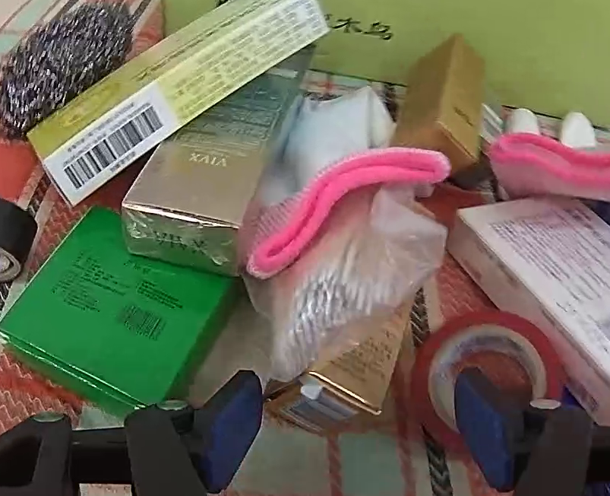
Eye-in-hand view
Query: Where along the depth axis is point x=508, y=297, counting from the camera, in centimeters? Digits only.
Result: 19.9
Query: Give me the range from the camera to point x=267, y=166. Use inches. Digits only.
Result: 7.5
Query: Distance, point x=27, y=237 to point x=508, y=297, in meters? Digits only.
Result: 0.176
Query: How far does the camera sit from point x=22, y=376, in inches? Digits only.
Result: 6.5
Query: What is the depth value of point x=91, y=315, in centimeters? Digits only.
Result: 16.4
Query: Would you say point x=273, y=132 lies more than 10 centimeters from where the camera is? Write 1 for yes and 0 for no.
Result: 1
